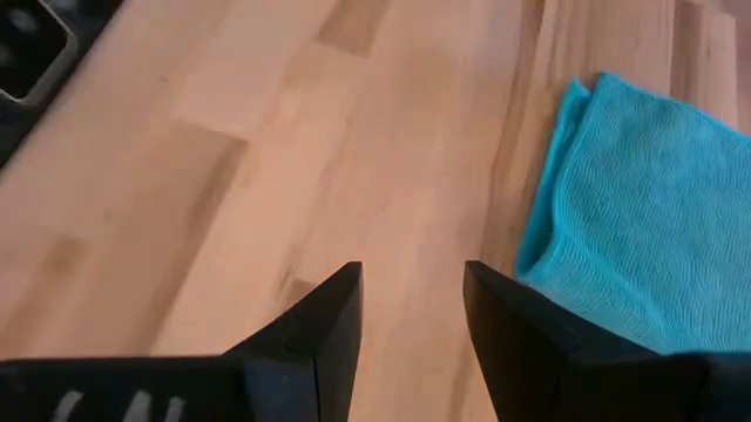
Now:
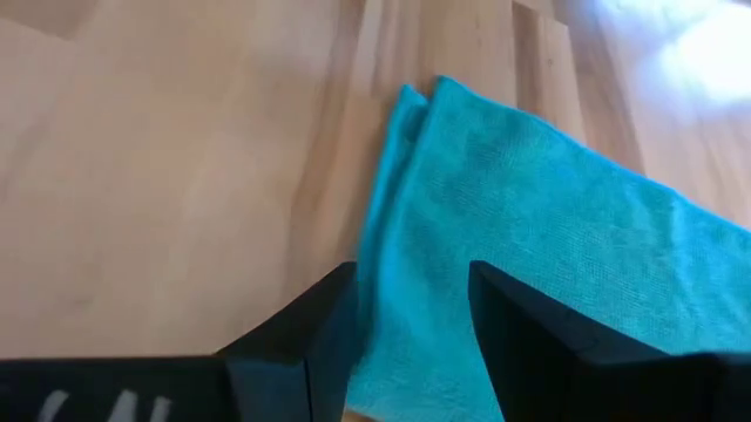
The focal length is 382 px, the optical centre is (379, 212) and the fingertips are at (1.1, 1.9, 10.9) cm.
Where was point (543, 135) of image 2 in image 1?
[691, 119]
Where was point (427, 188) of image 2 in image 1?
[588, 158]
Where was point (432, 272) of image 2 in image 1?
[589, 217]
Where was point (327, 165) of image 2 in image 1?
[514, 141]
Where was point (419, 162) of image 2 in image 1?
[581, 141]
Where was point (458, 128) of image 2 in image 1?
[614, 114]
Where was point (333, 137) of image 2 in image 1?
[519, 121]
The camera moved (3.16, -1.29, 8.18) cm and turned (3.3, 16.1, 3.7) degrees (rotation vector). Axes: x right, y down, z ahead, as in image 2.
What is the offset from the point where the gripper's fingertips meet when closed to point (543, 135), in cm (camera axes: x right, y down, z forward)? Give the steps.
Same point in image 1: (691, 119)
Lens distortion: small
Corrected for the turn = (691, 119) rotated by (-3.3, -16.1, -3.7) degrees = (535, 141)
Shift in x = 535 - 543 = -8 px, too small to triangulate
Estimated depth ~ 18.7 cm
Right of the camera = (x - centre x) * depth / focal length = (543 - 379) * 18.7 / 382 = 8.0 cm
Down from the camera = (y - centre y) * depth / focal length = (135 - 212) * 18.7 / 382 = -3.8 cm
Offset = (right, down, depth) - fingertips = (8.0, -3.8, 18.7) - (1.1, 1.9, 10.9) = (6.9, -5.7, 7.8) cm
Between the fingers? no
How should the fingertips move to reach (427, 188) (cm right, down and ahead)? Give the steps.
Same point in image 1: (588, 158)
Lens distortion: small
Corrected for the turn = (588, 158) rotated by (-3.3, -16.1, -3.7) degrees = (461, 176)
Shift in x = 461 - 427 = 34 px
Pixels from centre = 461 - 379 = 82 px
Depth = (focal length * move right - pixels from centre * move ahead) / shift = (382 * 3.16 - 82 * 8.18) / 34 = (1207.12 - 670.76) / 34 = 536.36 / 34 = 15.8 cm
Right of the camera = (x - centre x) * depth / focal length = (427 - 379) * 15.8 / 382 = 2.0 cm
Down from the camera = (y - centre y) * depth / focal length = (188 - 212) * 15.8 / 382 = -1.0 cm
Offset = (right, down, depth) - fingertips = (2.0, -1.0, 15.8) - (1.1, 1.9, 10.9) = (0.9, -2.9, 4.9) cm
Between the fingers? no
